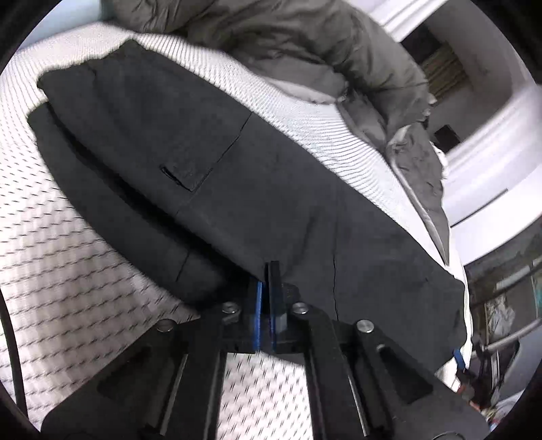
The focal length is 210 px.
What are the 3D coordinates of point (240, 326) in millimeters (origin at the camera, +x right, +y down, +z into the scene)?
(-10, 43, 74)

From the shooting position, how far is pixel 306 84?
16.50 inches

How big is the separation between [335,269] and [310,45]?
0.49 metres

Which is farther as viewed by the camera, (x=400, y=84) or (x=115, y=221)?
(x=400, y=84)

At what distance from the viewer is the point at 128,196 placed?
123 millimetres

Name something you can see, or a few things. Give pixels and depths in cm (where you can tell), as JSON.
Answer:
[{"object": "crumpled dark grey duvet", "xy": [305, 44], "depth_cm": 35.8}, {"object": "white honeycomb-patterned bed", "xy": [68, 271]}]

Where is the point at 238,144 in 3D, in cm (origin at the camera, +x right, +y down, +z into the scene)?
(-2.9, -7.5, 20.5)

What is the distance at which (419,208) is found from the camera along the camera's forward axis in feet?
1.63

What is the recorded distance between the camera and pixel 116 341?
8.7 cm

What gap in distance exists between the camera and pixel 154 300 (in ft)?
0.39

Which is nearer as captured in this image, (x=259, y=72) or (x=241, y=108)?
(x=241, y=108)

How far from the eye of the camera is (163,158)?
0.15 m

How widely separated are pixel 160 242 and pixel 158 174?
52mm

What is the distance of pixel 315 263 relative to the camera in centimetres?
19.2

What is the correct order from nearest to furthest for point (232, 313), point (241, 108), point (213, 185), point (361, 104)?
point (232, 313)
point (213, 185)
point (241, 108)
point (361, 104)

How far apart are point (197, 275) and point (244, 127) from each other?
0.552 ft

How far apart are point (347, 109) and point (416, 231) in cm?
39.3

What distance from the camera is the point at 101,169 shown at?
11.6 cm
